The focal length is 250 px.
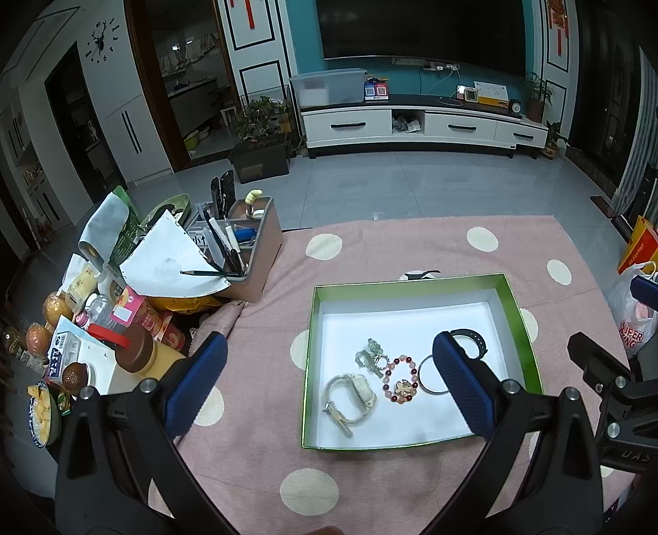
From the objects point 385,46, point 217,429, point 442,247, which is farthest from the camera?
point 385,46

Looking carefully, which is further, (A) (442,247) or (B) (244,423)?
(A) (442,247)

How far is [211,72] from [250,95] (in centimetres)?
212.7

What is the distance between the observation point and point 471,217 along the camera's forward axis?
0.489 meters

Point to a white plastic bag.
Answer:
(631, 331)

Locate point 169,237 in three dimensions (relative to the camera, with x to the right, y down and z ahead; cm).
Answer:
(-28.0, -4.1, 38.0)

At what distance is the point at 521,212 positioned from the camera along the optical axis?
114.5 cm

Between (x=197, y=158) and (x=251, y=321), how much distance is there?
101.33 inches

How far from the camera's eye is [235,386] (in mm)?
316

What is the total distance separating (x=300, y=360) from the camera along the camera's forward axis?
0.338 meters

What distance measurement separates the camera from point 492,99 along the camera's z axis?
1.436 meters

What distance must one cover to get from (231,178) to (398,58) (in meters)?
1.793

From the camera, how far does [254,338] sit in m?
0.369

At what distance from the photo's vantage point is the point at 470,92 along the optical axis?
143.5cm

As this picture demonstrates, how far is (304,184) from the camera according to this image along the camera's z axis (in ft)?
4.982

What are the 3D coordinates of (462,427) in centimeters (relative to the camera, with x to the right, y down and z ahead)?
(17.0, 21.2, 23.6)

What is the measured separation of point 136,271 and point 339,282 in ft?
1.188

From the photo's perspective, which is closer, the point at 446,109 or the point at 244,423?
the point at 244,423
